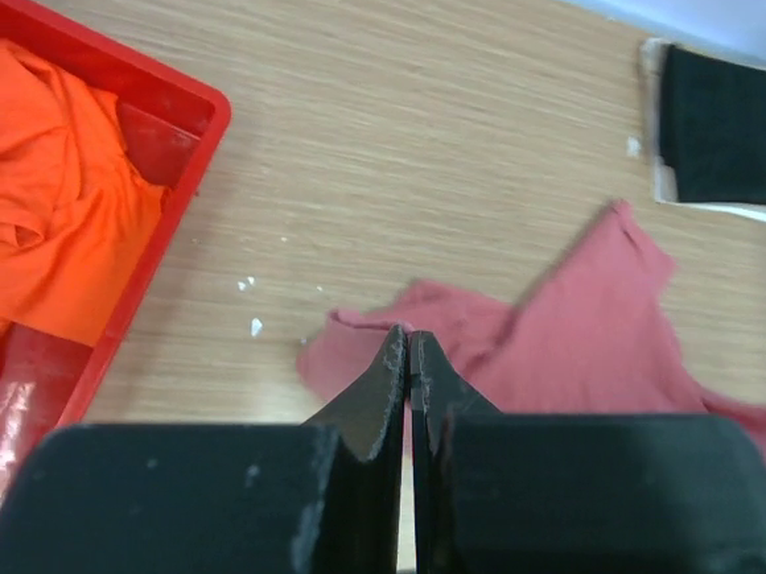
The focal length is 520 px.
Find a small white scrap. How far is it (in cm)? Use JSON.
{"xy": [635, 147], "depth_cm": 69.9}
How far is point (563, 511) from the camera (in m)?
0.031
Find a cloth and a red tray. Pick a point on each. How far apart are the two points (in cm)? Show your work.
Cloth: pixel (81, 213), depth ≈ 43.4 cm
Red tray: pixel (174, 118), depth ≈ 47.3 cm
Gap across the image ≈ 11.1 cm
Depth gap = 47.3 − 43.4 = 3.9 cm
Total distance = √(gap across the image² + depth gap²) = √(11.1² + 3.9²) = 11.8 cm
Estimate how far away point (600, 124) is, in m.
0.683
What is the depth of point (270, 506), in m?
0.031
